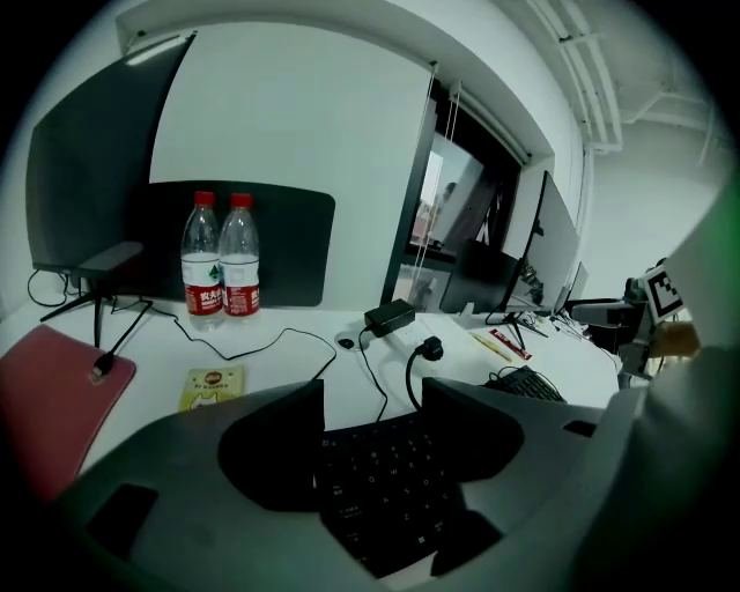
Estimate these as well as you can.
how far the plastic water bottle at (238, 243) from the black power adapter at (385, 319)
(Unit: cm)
That's roughly 26.5 centimeters.

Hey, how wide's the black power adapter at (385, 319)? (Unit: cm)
5.4 centimeters wide.

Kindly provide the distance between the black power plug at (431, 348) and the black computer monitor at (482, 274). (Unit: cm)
Estimated: 39.5 centimeters.

